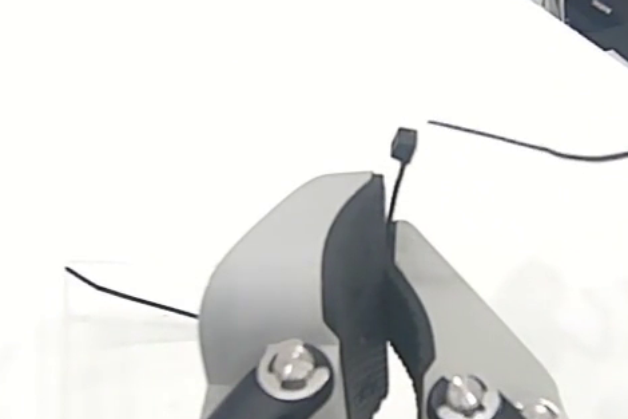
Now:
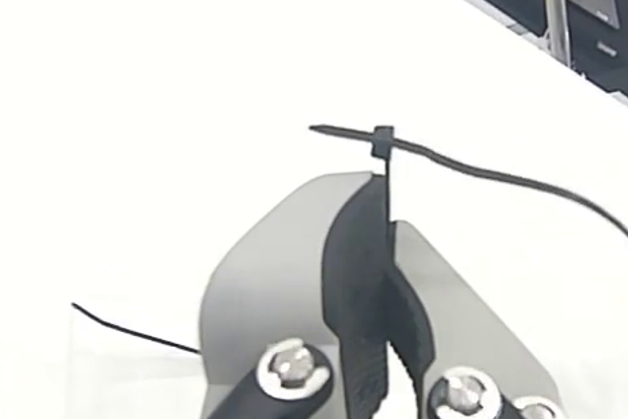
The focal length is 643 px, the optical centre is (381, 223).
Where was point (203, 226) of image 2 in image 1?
[192, 184]
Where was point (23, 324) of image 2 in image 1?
[8, 284]
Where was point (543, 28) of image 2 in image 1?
out of view
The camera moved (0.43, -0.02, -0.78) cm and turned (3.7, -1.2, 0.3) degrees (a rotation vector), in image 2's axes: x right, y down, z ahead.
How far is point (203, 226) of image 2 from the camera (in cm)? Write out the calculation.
Match in image 1: (192, 184)
Lens distortion: small
With the camera's turn undone = (192, 184) rotated by (-3.7, 1.2, -0.3) degrees = (207, 227)
Shift in x = 207 - 203 = 4 px, too small to triangulate
Depth by eye: about 36.1 cm
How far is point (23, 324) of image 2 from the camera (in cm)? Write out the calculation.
Match in image 1: (8, 284)
Lens distortion: too large to triangulate
Depth by eye: about 28.2 cm
